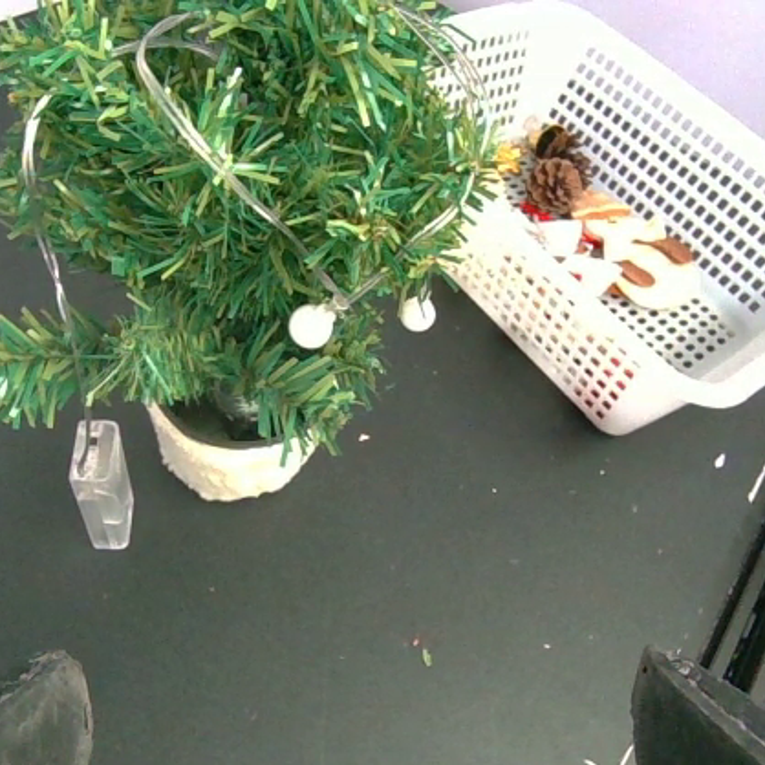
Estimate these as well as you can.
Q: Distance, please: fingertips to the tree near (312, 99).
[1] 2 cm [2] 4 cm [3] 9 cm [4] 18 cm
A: [4]
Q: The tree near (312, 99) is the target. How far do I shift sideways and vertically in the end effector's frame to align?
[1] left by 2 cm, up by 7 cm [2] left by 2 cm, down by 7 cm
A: [1]
